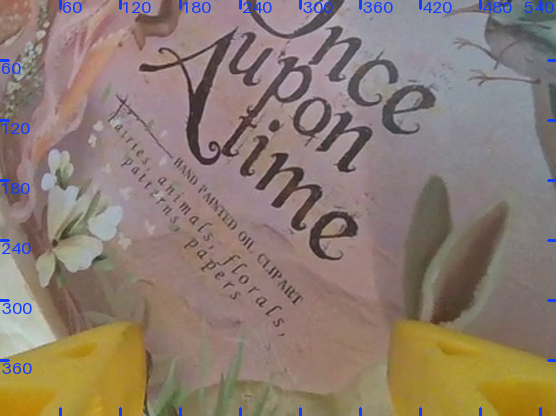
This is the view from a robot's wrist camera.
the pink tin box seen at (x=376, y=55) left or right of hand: right
